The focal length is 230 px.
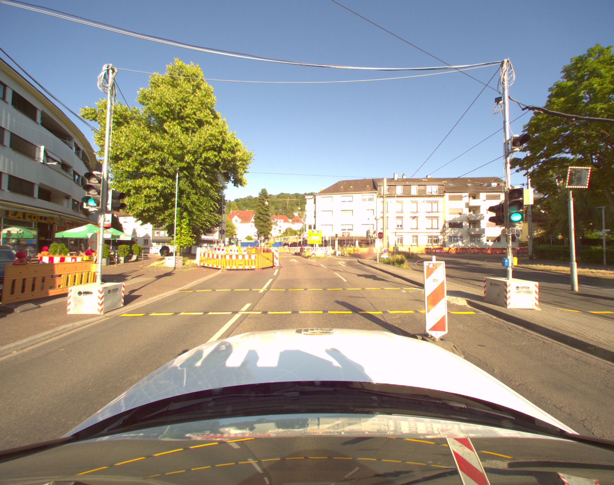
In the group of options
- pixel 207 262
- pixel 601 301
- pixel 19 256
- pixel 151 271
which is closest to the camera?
pixel 19 256

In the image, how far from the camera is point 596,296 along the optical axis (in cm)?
727

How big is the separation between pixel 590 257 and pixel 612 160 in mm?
13506

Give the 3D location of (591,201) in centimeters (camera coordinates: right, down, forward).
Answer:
(1526, -215, 1249)

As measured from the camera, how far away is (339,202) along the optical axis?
158 feet

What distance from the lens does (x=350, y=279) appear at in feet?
33.6

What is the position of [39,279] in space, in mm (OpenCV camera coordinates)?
(-7212, 1003, 6103)

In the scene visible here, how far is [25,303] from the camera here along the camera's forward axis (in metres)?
5.64

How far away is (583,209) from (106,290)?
34.4 m

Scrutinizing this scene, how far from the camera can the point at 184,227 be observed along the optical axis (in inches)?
630

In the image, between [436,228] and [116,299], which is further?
[436,228]

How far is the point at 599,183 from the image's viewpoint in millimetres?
11897

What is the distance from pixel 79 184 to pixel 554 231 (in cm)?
4831

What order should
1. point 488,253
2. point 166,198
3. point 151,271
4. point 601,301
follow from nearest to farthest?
point 601,301 → point 151,271 → point 166,198 → point 488,253

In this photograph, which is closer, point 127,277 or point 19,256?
point 19,256

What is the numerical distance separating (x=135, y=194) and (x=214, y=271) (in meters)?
6.53

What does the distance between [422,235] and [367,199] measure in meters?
13.0

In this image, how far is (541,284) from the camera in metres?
9.45

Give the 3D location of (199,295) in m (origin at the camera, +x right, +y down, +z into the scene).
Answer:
(-3.52, 1.69, 7.22)

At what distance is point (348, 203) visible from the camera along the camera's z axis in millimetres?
47791

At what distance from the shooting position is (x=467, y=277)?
38.3 ft

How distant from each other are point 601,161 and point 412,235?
33944 millimetres
